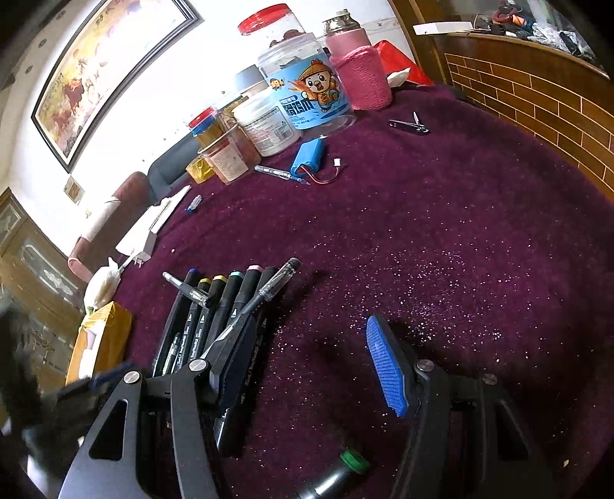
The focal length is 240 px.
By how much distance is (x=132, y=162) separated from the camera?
4.850 ft

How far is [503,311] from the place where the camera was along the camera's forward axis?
0.314 ft

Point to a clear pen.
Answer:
(265, 292)

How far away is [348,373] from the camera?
0.121 m

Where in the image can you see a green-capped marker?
(338,472)

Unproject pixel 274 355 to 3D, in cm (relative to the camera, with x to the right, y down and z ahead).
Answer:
(-2.3, 6.4, 14.9)

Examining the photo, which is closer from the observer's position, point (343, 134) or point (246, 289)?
point (246, 289)

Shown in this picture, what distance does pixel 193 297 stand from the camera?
0.617ft

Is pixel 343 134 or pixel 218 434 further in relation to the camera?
pixel 343 134

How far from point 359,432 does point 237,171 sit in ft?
1.263

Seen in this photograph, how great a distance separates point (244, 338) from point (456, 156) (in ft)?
0.754

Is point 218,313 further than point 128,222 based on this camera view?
No

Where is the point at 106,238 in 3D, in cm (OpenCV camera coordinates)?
(-132.4, -14.6, 111.6)

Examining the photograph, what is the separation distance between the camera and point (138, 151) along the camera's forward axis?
56.15 inches

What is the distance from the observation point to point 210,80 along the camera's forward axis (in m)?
1.162

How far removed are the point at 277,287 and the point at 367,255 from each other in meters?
0.067

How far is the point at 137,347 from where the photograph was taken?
234mm

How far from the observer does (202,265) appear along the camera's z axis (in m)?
0.264

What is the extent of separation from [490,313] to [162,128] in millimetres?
2027
